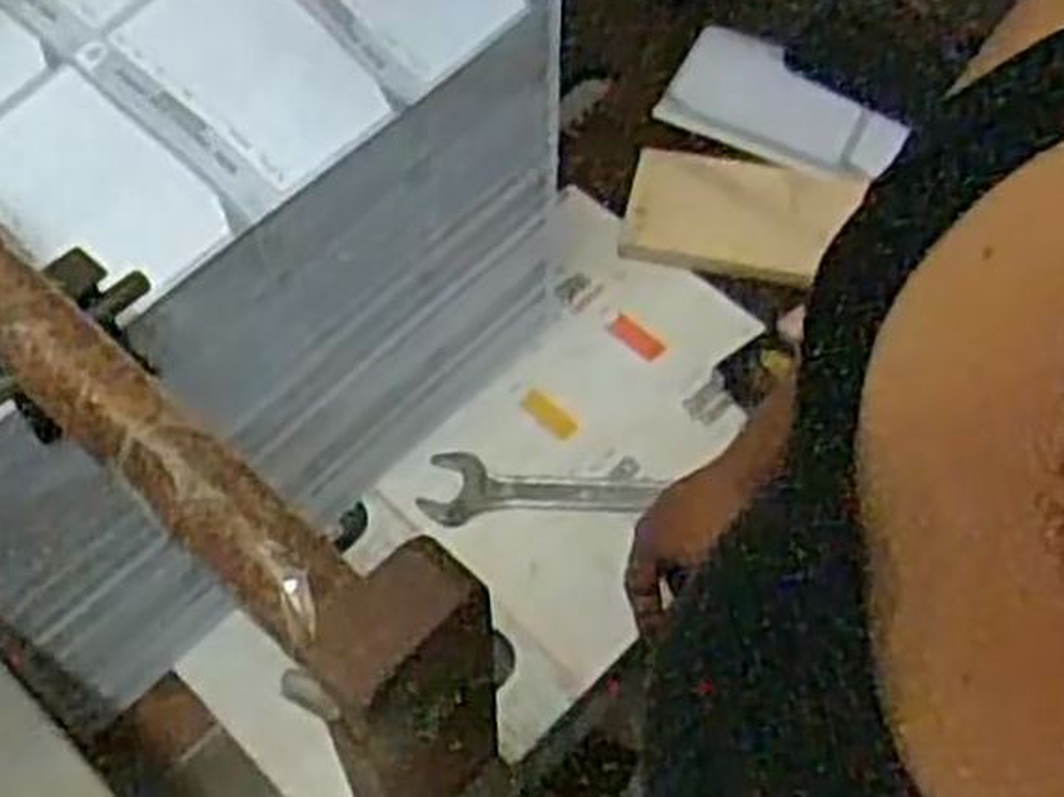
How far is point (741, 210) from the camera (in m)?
1.03
